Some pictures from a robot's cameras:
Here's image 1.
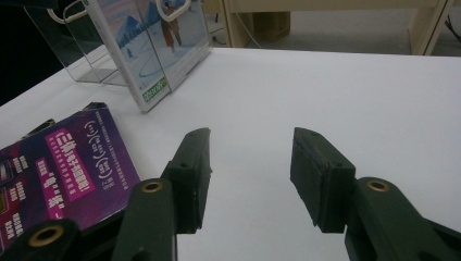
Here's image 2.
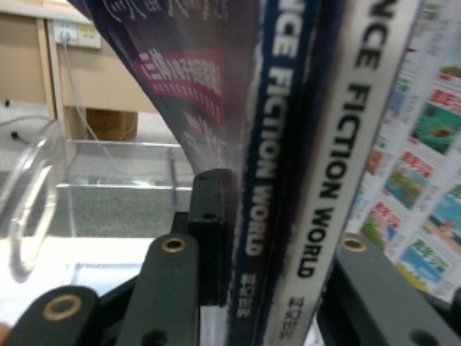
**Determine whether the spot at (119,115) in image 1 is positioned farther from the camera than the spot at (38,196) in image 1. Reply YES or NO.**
YES.

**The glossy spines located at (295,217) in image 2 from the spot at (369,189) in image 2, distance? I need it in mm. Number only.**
174

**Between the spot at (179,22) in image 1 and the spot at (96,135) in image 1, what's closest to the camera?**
spot at (96,135) in image 1

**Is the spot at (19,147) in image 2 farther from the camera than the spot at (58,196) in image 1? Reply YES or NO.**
YES.

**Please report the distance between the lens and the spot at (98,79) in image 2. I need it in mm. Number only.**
1304

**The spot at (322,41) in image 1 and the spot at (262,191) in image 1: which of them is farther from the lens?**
spot at (322,41) in image 1

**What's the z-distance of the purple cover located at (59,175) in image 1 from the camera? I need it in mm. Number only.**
246

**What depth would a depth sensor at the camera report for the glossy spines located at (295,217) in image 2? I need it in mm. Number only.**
53

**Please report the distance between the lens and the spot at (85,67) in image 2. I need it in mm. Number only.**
1263

